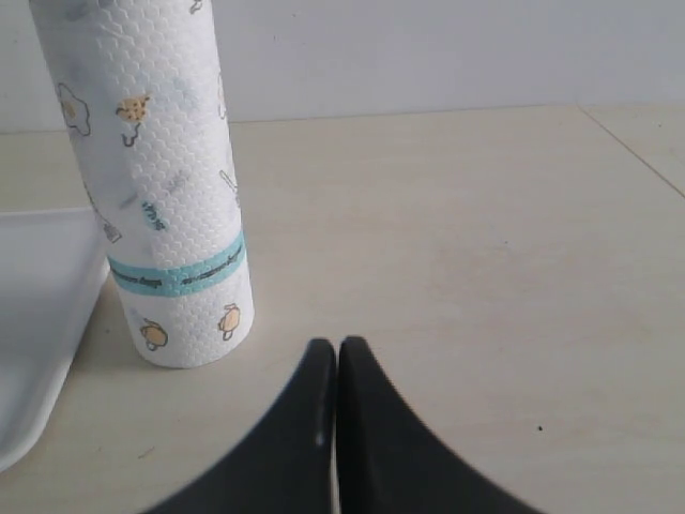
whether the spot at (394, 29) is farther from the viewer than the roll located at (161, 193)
Yes.
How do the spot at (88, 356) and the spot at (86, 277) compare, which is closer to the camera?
Looks like the spot at (88, 356).
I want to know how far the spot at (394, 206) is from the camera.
501 mm.
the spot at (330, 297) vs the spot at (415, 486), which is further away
Probably the spot at (330, 297).
